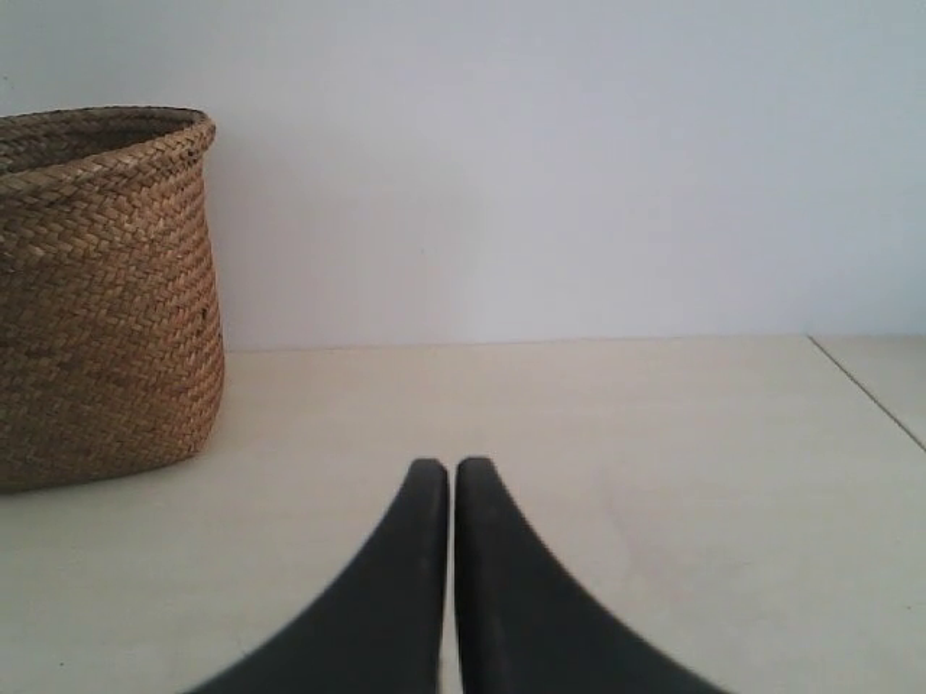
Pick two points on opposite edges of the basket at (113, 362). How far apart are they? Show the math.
Physical size ~ 30.4 cm
Edge pixels: (112, 107), (112, 476)
Size in the image = 476 - 107 = 369 px
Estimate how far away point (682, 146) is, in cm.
62.1
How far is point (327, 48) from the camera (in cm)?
58.3
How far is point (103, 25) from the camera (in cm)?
57.4
